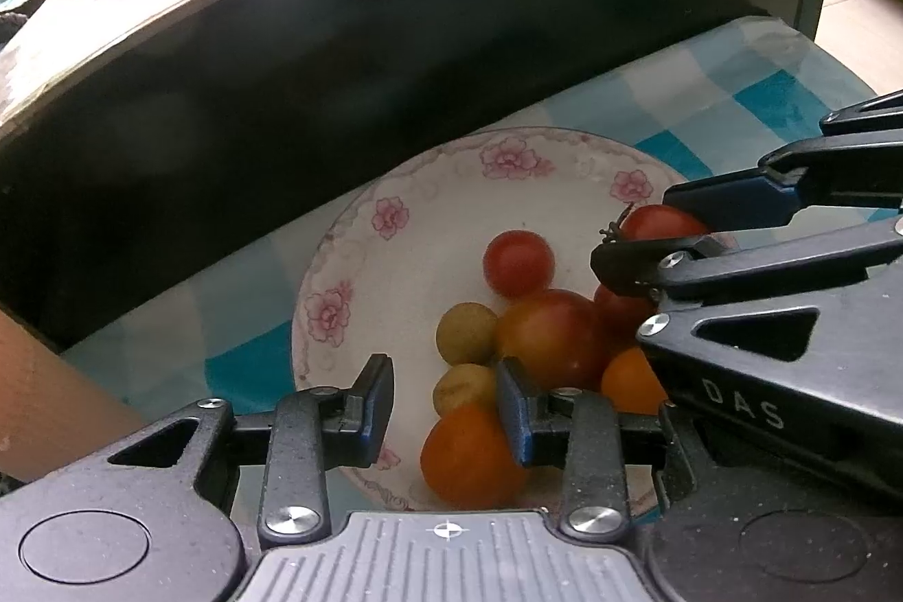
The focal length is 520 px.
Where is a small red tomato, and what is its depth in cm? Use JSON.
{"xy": [518, 261], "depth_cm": 19.8}
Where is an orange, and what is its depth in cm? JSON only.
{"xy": [469, 466], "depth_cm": 14.7}
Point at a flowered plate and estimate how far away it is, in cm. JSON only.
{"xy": [400, 255], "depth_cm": 23.6}
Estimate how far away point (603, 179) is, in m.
0.229
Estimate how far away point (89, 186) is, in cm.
19.4
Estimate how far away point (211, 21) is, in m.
0.168
